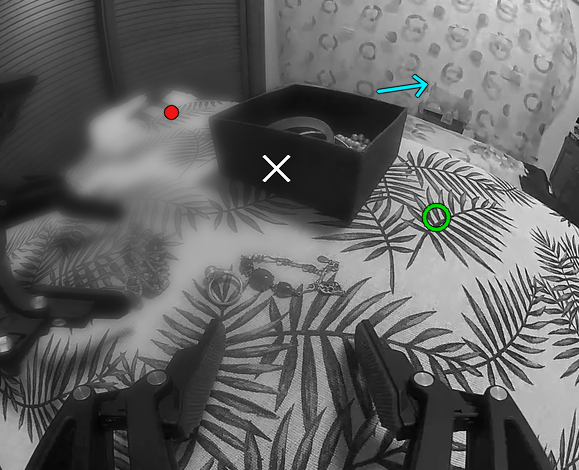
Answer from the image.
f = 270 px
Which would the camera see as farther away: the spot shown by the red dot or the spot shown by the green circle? the spot shown by the red dot
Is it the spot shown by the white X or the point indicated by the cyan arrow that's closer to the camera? the spot shown by the white X
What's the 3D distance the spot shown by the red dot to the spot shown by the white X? 33.1 cm
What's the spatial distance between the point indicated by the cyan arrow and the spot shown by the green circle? 195.8 cm
